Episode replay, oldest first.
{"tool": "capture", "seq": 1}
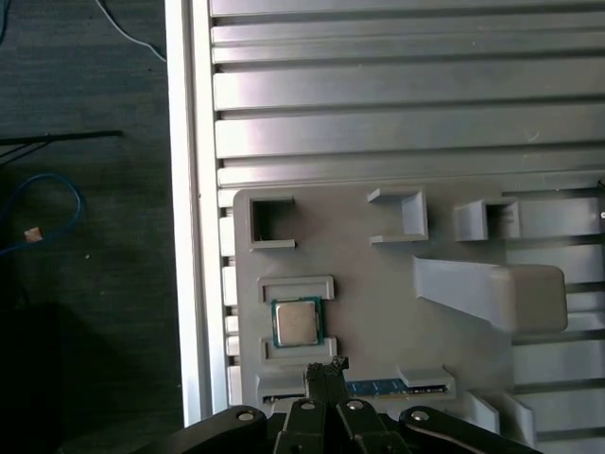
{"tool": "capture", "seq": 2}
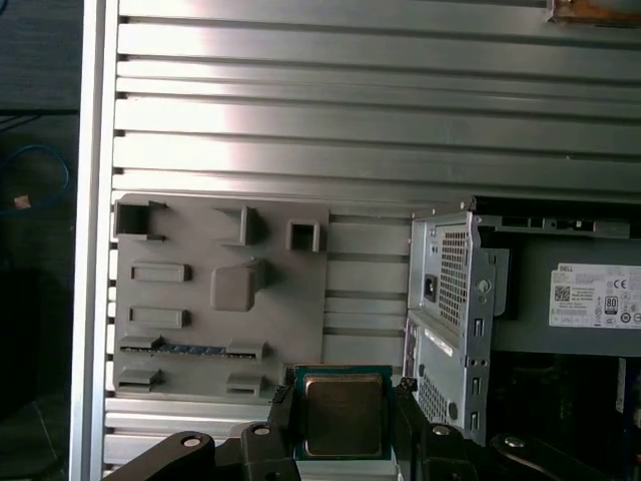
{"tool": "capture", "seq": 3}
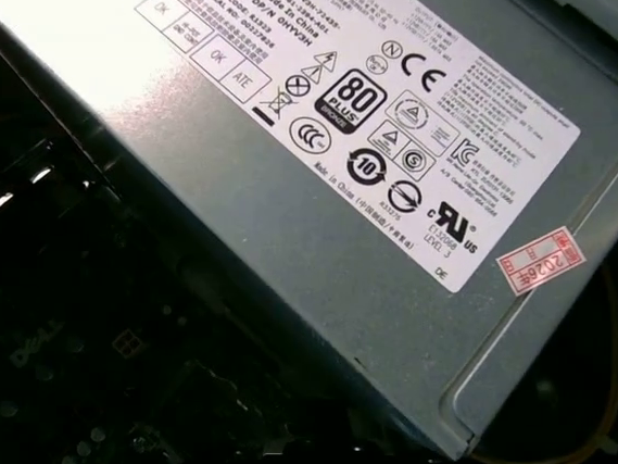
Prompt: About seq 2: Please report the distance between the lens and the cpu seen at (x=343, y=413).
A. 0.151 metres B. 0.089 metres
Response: A

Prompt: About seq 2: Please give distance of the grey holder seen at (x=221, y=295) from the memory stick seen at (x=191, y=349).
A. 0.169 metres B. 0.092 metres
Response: A

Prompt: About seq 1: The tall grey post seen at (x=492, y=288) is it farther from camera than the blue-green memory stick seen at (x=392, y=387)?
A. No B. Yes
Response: A

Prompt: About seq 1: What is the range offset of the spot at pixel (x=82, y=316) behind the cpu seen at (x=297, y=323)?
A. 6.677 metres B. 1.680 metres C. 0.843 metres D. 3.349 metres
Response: C

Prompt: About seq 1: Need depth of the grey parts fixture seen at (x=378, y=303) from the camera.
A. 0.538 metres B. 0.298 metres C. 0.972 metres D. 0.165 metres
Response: B

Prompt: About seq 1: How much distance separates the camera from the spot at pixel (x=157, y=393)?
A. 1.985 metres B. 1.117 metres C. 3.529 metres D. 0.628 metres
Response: B

